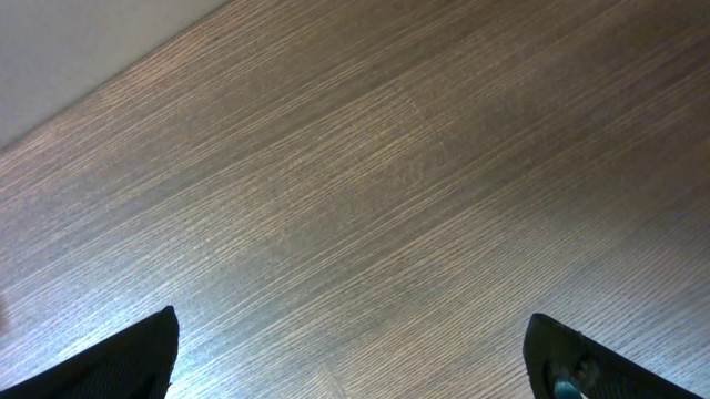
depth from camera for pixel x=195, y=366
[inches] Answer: 10.7 inches.
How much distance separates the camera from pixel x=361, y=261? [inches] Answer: 10.9 inches.
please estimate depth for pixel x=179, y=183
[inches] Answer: 11.4 inches.
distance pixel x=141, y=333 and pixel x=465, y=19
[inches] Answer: 12.5 inches.
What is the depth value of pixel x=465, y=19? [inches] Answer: 11.7 inches.
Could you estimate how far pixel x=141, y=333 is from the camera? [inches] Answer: 3.1 inches.
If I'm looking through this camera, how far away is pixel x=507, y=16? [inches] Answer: 11.7 inches.
